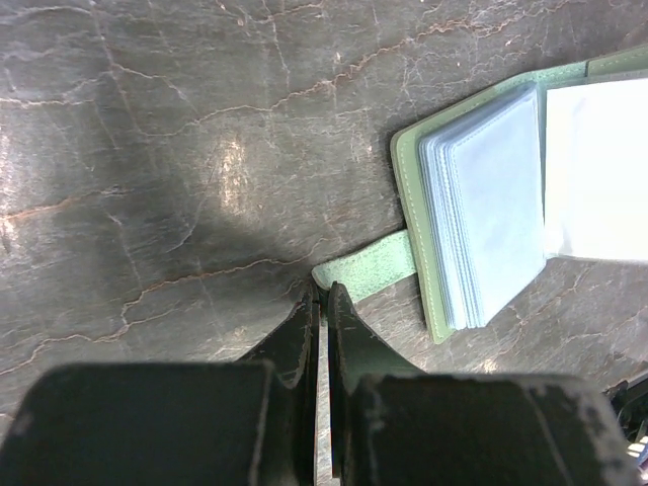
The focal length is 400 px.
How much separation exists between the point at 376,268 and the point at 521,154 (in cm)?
7.9

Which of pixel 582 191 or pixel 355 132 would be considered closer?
pixel 355 132

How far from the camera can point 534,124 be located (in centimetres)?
16.8

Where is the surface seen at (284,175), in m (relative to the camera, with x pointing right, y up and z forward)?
(-0.015, 0.023, 0.132)

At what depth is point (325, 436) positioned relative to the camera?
96mm

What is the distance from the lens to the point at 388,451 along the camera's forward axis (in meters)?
0.03

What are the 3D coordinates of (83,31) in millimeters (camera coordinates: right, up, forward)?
(-60, 51, 95)

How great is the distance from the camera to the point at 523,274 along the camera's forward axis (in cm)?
18.8

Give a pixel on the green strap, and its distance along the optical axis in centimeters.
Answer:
[370,263], 16.1 centimeters

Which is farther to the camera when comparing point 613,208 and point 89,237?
point 613,208

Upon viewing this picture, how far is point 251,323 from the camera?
14.4 centimetres

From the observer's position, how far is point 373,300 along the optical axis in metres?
0.17

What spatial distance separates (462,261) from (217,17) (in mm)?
123

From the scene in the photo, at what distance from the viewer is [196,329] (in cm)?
13.3

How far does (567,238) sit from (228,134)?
16.7cm

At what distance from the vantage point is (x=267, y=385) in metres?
0.04

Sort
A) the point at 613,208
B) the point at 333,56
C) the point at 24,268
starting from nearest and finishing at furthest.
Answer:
the point at 24,268, the point at 333,56, the point at 613,208

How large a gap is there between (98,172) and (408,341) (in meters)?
0.15
